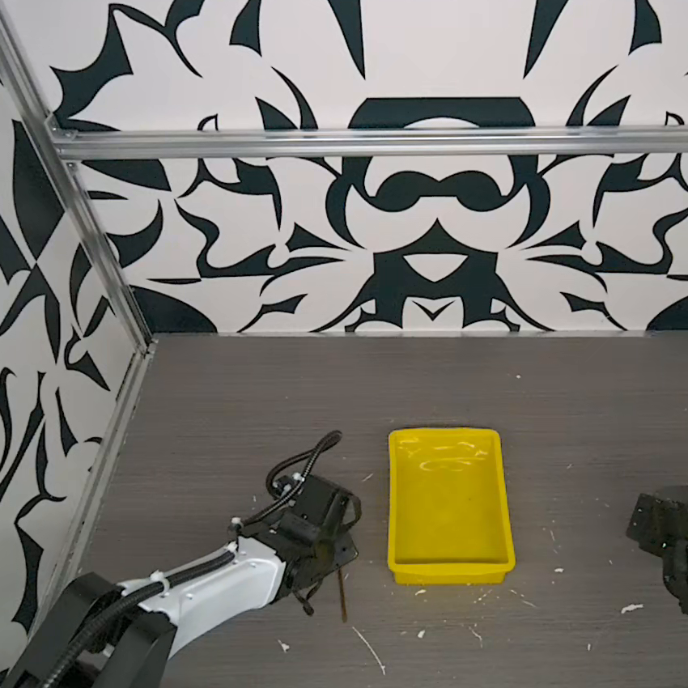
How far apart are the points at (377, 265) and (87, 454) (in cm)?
62.4
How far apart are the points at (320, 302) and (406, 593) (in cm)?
60.3
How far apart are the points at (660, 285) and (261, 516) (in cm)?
89.1
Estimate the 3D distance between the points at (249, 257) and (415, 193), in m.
0.33
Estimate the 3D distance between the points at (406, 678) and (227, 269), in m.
0.80
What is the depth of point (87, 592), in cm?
46.9
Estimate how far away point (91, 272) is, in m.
1.11
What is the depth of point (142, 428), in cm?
113.2
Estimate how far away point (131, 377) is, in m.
1.25
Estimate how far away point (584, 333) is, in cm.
127.6
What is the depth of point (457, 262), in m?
1.15
